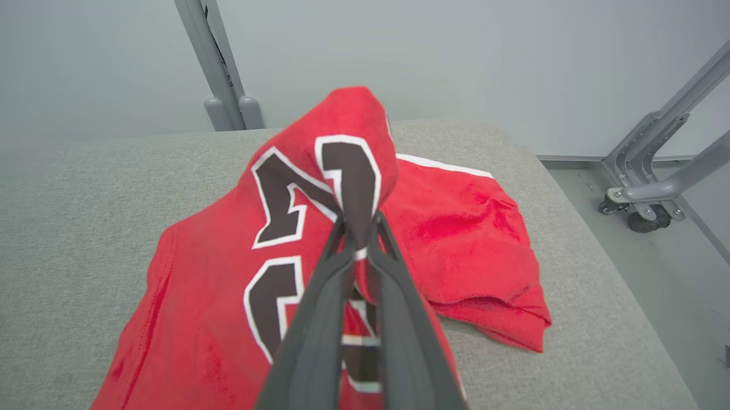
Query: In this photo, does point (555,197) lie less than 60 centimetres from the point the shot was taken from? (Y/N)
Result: Y
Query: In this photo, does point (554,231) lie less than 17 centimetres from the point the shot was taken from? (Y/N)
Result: N
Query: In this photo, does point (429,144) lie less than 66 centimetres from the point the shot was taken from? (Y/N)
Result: Y
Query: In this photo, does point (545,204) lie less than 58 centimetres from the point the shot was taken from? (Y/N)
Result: Y
